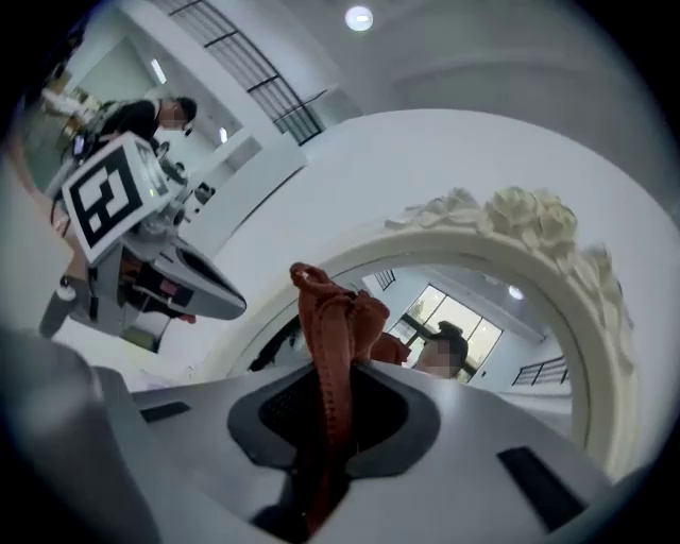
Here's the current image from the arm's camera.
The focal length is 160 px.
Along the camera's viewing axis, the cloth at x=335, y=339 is 9.1 cm out.
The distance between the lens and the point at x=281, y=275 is 25.4 cm.
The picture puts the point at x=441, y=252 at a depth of 16.6 cm.
